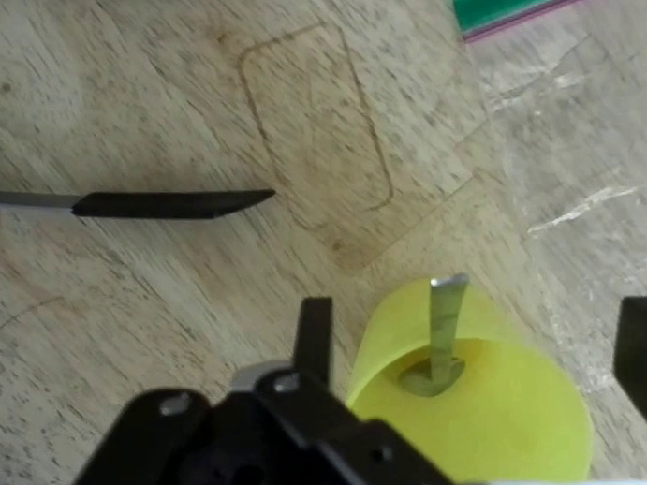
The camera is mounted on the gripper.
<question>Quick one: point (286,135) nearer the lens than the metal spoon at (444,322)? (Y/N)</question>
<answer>N.</answer>
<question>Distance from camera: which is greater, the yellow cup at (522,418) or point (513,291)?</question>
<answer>Point (513,291) sits farther back.</answer>
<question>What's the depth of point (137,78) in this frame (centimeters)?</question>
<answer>Maybe 25.6 cm.</answer>
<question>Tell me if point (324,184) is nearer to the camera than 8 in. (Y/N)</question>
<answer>N.</answer>
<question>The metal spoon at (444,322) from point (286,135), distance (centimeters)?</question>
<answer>That's roughly 11.6 cm.</answer>
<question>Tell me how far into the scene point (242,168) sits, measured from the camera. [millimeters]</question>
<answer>Roughly 263 mm.</answer>
